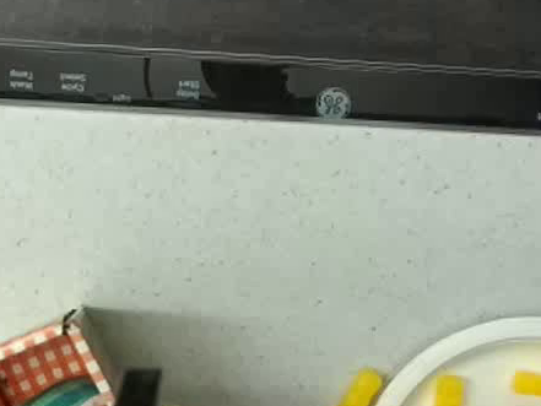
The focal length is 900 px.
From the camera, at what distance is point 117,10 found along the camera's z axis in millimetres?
1248

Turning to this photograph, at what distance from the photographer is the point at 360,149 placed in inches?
18.78

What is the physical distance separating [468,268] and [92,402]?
8.41 inches

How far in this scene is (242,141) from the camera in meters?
0.475

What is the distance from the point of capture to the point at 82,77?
20.59 inches

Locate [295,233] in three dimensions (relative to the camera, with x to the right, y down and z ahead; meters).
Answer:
(0.013, 0.017, 0.487)

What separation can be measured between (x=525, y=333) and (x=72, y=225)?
0.822ft

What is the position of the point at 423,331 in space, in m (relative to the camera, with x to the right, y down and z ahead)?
(0.085, 0.072, 0.499)

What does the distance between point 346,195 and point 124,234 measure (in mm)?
121

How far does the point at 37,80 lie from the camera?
0.521m

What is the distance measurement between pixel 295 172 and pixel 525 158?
0.119m

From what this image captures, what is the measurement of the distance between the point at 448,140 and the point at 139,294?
0.185 metres

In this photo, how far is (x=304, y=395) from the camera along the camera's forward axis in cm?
50.8

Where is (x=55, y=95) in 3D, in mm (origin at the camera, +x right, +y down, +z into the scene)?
(-124, -62, 520)

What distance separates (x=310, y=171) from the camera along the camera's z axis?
1.573 ft

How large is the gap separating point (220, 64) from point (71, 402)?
0.700ft

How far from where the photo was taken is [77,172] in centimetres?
47.8

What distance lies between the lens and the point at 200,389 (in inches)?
19.92
